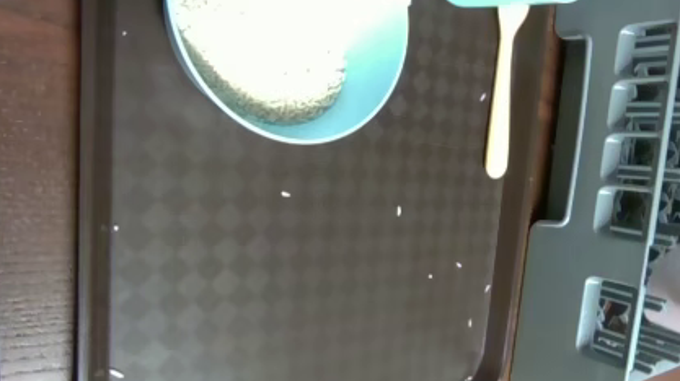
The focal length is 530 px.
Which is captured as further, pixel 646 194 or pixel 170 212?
pixel 646 194

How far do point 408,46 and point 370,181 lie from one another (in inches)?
3.50

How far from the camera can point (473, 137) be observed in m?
0.377

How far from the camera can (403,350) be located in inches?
14.30

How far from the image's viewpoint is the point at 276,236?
0.994ft

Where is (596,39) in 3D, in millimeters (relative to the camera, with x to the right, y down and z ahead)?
(195, -116, 390)

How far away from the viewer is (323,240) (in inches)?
12.58

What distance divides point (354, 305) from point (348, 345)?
0.089 ft

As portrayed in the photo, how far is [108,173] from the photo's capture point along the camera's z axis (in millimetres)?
256

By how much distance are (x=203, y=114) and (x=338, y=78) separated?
0.073m

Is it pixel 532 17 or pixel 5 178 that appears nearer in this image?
pixel 5 178

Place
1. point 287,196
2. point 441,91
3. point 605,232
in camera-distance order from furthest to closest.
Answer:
point 605,232 > point 441,91 > point 287,196

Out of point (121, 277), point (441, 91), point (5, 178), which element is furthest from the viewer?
point (441, 91)

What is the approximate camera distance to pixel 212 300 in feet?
0.942

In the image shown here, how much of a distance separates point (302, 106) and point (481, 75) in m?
0.156

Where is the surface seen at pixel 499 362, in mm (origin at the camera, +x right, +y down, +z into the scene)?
(129, 138, 406)

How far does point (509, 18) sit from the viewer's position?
378mm

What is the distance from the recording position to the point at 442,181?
14.40 inches

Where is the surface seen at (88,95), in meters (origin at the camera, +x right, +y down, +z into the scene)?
(-0.108, -0.041, 0.249)

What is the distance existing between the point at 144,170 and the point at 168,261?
4.6cm

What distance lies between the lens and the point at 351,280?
0.334 meters

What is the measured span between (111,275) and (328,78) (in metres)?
0.146

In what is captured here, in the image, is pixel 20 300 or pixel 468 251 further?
pixel 468 251
